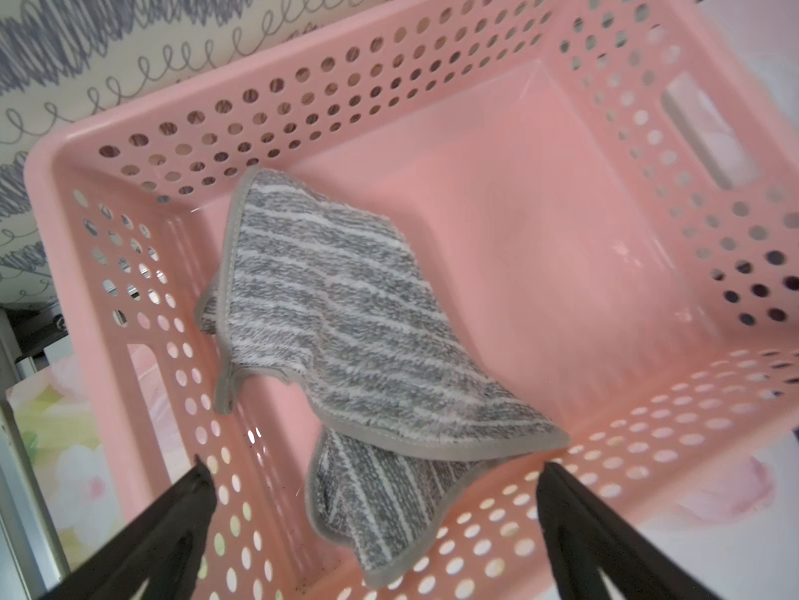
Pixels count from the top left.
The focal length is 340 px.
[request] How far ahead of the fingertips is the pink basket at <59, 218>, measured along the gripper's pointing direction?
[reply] 8.1 cm.
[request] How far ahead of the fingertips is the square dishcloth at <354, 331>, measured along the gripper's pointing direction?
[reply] 8.0 cm.
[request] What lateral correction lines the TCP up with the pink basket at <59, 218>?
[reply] 13.8 cm left.
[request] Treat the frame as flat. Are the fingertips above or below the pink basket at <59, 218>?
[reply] Below.
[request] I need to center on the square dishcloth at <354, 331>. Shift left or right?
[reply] Left.
